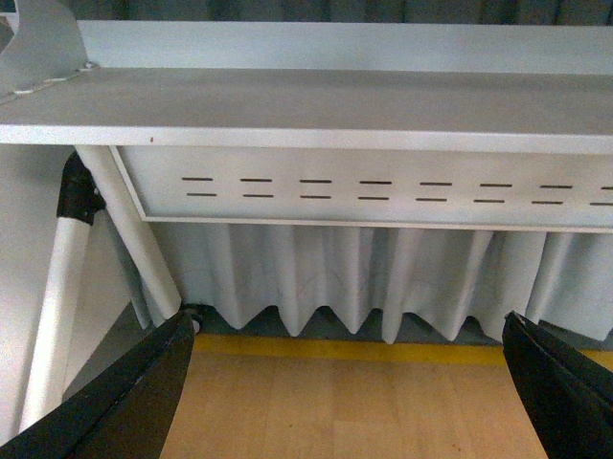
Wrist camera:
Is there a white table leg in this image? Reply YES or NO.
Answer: YES.
